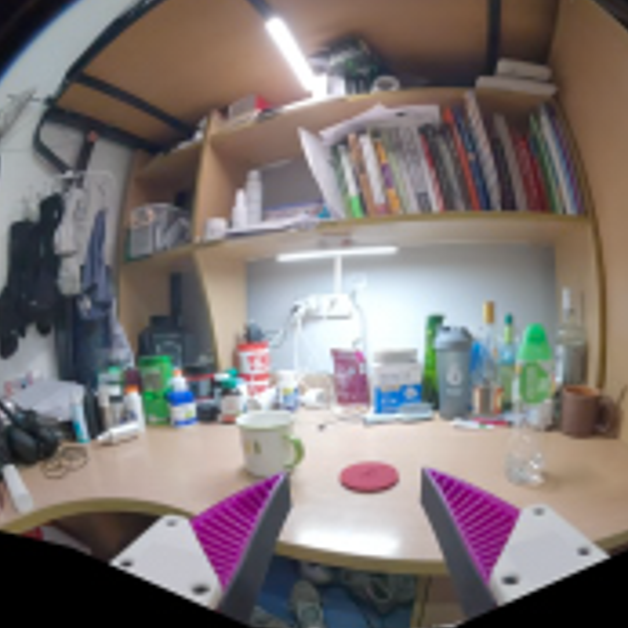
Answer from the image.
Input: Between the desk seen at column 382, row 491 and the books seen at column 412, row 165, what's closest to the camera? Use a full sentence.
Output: The desk seen at column 382, row 491 and the books seen at column 412, row 165 differ in depth, and the closer of them is the desk.
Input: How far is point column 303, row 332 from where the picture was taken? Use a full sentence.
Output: The z-distance from the camera to point column 303, row 332 is 109.0 cm.
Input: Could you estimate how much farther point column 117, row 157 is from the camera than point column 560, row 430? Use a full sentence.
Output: The additional distance from the camera to point column 117, row 157, beyond point column 560, row 430, is 38.7 cm.
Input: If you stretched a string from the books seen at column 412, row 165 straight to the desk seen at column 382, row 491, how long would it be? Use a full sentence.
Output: As the crow flies, the books seen at column 412, row 165 to the desk seen at column 382, row 491 is 67.0 cm.
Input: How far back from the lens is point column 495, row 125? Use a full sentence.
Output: Along the camera's viewing axis, point column 495, row 125 is 55.7 cm out.
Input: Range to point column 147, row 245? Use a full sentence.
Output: From where the picture was taken, point column 147, row 245 is about 87.9 cm away.
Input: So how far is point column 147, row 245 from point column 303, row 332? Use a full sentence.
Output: Measured point to point, point column 147, row 245 and point column 303, row 332 are 60.4 cm apart.
